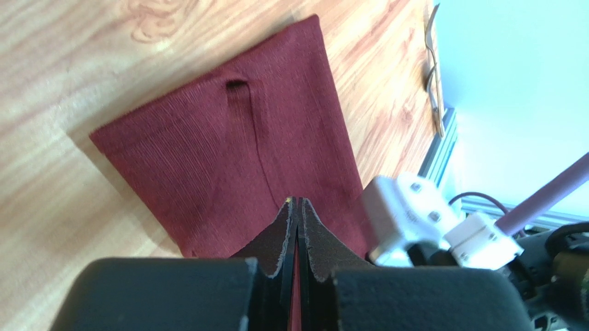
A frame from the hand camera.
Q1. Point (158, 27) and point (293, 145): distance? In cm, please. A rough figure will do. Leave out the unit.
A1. 12

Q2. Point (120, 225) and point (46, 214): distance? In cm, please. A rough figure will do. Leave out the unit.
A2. 3

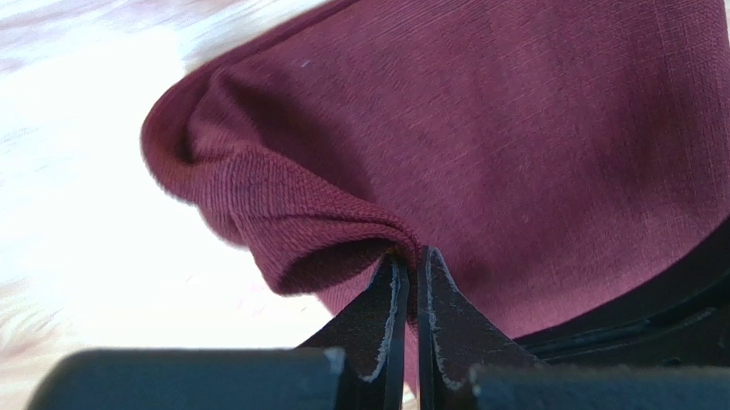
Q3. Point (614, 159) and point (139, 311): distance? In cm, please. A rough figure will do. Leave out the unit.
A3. 20

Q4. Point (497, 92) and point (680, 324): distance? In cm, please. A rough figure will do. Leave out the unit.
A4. 10

